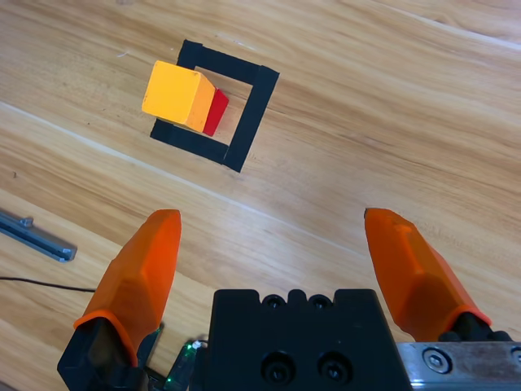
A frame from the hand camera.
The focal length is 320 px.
width of the yellow cube at (172, 94) = 2.0 inches
depth at the yellow cube at (172, 94) = 9.4 inches
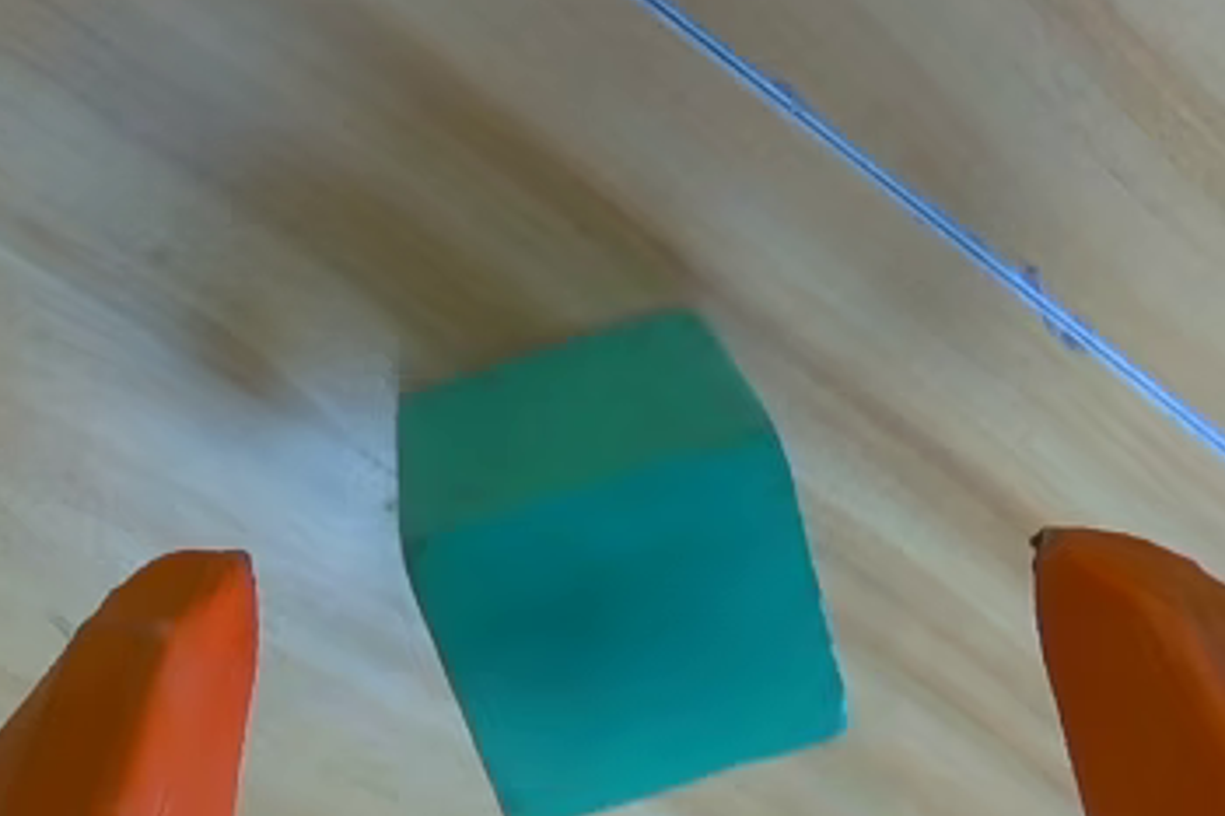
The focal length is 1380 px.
width of the green cube at (614, 565) = 1.6 inches
depth at the green cube at (614, 565) = 5.6 inches
